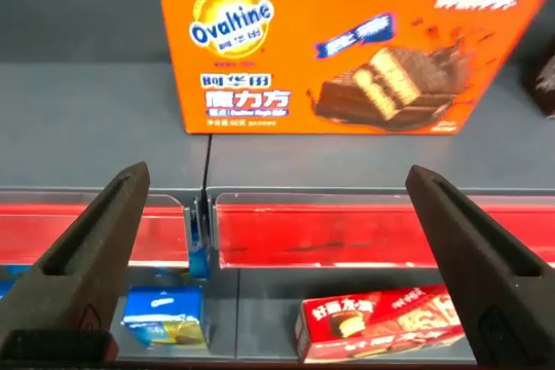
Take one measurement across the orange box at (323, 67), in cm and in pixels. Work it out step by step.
True size ≈ 19.2 cm
Opposite edges: (173, 67), (500, 67)
Size in the image = 500 - 173 = 327 px
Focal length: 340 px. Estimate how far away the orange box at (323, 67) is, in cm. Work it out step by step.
Distance = focal length * true size / size in the image = 340 * 19.2 / 327 = 20.0 cm
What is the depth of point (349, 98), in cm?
20.9
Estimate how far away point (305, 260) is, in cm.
21.8
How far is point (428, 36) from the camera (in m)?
0.18
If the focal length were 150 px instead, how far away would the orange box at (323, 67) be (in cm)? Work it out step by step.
Distance = focal length * true size / size in the image = 150 * 19.2 / 327 = 8.8 cm
